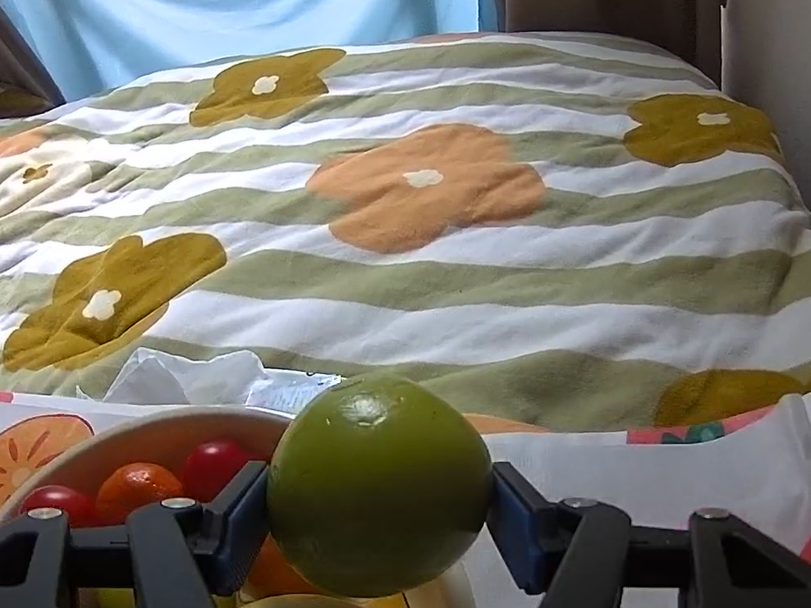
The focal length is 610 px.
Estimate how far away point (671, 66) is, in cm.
91.2
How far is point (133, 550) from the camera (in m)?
0.082
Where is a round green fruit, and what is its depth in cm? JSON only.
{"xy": [378, 486], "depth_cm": 11.3}
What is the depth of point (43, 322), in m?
0.682
